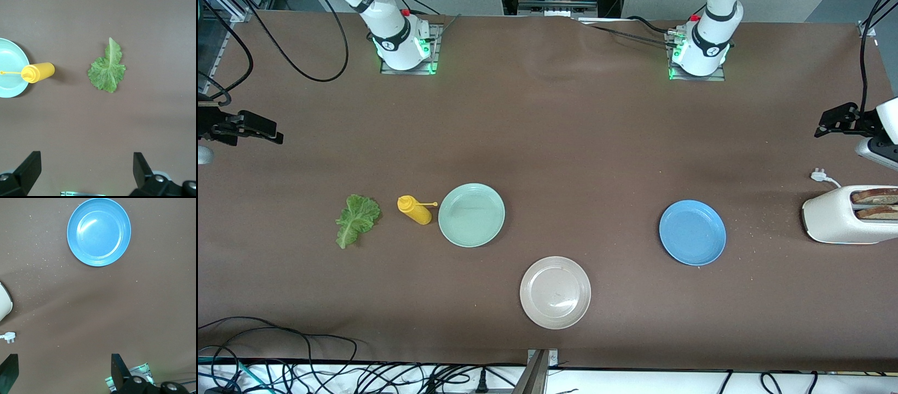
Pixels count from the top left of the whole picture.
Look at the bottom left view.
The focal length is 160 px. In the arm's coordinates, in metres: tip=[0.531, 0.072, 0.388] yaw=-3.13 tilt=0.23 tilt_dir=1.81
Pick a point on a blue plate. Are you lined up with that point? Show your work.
Blue plate: at (98, 231)
Spot straight below the gripper: (66, 280)
Offset right in the image: about 0.108 m
Offset up in the image: about 0.155 m
Image right, in the arm's axes = (cos(yaw), sin(yaw)) = (cos(-3.13), sin(-3.13)) = (-1.000, -0.012)
Image up, in the arm's axes = (-sin(yaw), cos(yaw)) = (0.012, -1.000)
Move = offset right * image right + offset up * image up = 0.108 * (-1.000, -0.012) + 0.155 * (0.012, -1.000) = (-0.106, -0.156) m
Goal = tip + move = (0.531, 0.072) + (-0.106, -0.156) = (0.425, -0.084) m
Length of the move = sqrt((-0.106)^2 + (-0.156)^2) = 0.189 m
Lined up (within 0.02 m)? 0.189 >= 0.02, so no
